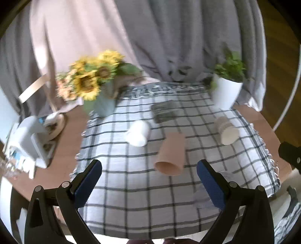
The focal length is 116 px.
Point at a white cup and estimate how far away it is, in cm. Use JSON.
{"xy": [138, 133], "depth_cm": 32.7}
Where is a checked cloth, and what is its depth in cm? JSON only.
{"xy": [131, 187], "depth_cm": 27.7}
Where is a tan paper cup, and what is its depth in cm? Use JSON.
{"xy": [171, 156], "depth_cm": 26.1}
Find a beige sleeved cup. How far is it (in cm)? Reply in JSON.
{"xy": [227, 130], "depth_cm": 30.1}
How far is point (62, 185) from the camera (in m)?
0.060
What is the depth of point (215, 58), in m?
0.442
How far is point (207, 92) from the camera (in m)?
0.544
